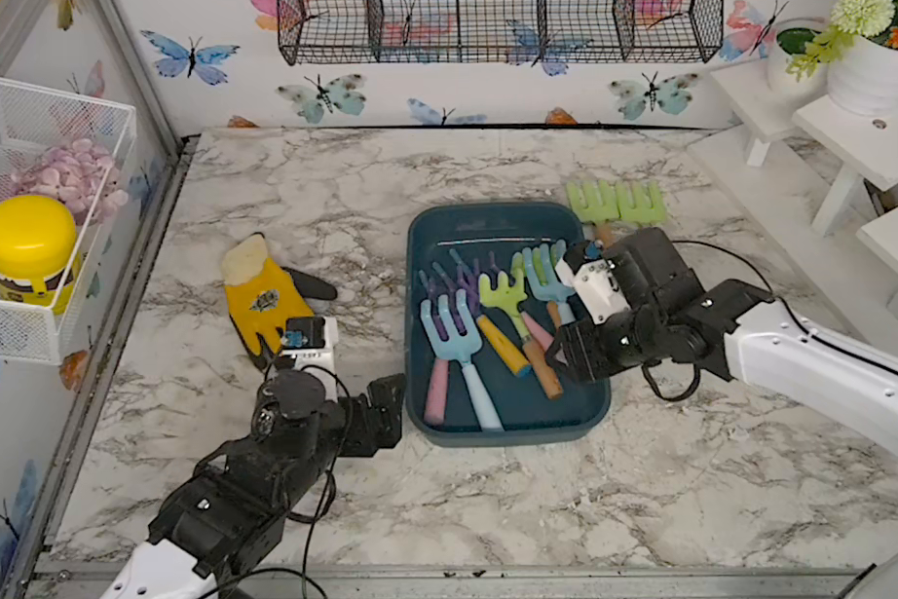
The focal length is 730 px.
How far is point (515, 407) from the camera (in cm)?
92.8
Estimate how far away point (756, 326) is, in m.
0.60
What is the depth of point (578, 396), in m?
0.94
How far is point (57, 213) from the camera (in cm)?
66.7
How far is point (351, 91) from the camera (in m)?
1.22
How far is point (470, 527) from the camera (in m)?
0.85
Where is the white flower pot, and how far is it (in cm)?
(876, 77), 89.4 cm
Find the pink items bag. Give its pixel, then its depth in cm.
(83, 175), 70.5 cm
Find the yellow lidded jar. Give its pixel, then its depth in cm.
(29, 238), 64.5 cm
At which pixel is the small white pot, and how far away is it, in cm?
(805, 85), 102.4 cm
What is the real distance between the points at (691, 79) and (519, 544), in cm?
76.6
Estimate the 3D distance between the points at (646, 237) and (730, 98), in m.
0.48
